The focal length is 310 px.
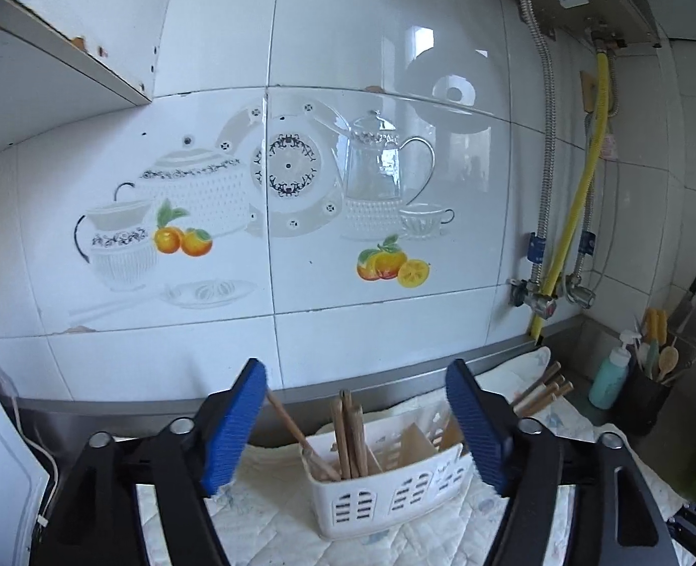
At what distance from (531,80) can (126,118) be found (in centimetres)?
54.6

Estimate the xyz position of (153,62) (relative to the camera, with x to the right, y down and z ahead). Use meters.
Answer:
(-0.198, -0.220, 0.205)

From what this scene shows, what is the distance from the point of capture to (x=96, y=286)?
266mm

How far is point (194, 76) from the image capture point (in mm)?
233

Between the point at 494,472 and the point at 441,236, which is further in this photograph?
the point at 441,236

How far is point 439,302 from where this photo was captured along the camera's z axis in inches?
16.33

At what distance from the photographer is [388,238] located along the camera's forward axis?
359mm

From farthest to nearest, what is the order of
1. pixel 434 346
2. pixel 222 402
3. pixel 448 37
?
pixel 434 346 → pixel 448 37 → pixel 222 402

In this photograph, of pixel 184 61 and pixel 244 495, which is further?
pixel 244 495

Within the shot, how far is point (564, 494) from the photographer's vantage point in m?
0.275

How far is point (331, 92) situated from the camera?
0.927 ft

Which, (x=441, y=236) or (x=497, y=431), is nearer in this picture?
(x=497, y=431)

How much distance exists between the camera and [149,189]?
0.258 m

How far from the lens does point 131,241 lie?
0.268 meters

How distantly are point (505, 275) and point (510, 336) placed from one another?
0.128 metres

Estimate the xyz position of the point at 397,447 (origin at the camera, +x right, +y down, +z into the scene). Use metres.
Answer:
(0.055, 0.186, 0.313)

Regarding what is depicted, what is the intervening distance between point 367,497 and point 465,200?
1.193 feet

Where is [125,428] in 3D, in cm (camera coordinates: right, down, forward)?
(-30.5, 19.7, 30.7)

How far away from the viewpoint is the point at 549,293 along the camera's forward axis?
46.8 centimetres

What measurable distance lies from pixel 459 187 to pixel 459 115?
95 millimetres

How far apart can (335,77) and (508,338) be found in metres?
0.487

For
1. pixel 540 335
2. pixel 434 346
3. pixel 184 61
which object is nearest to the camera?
pixel 184 61

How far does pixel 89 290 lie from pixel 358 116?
1.189 feet
